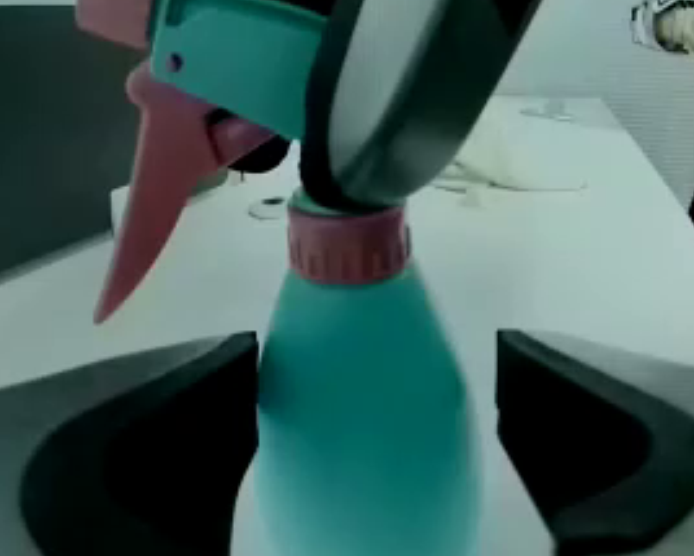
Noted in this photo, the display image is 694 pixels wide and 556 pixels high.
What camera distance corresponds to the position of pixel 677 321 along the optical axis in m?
0.240

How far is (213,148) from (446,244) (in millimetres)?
320

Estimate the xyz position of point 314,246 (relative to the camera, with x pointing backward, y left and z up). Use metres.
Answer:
(-0.086, 0.007, 0.007)

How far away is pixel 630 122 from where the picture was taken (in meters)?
0.995

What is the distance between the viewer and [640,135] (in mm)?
1006

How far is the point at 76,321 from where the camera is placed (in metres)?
0.307

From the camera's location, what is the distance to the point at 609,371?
51 millimetres

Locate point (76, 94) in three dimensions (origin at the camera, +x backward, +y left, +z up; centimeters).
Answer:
(-32.5, 27.9, 16.3)

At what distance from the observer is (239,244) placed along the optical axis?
412 mm

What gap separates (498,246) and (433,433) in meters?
0.325

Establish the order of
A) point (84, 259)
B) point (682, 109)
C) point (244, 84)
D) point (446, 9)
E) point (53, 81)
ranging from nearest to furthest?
point (446, 9), point (244, 84), point (53, 81), point (84, 259), point (682, 109)

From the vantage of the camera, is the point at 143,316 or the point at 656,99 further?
the point at 656,99

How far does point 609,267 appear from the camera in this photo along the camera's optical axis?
0.312 m

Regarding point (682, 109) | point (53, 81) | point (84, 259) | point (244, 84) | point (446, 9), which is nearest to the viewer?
point (446, 9)

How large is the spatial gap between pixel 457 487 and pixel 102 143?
17.33 inches

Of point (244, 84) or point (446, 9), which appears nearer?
point (446, 9)

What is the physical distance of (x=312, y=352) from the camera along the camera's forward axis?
73mm

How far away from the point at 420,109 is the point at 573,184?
50.8 centimetres

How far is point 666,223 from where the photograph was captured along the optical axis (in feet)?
1.163

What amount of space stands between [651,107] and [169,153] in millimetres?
1413

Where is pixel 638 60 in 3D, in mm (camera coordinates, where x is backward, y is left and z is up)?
(-893, -924, 620)

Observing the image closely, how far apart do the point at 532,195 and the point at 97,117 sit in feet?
1.702
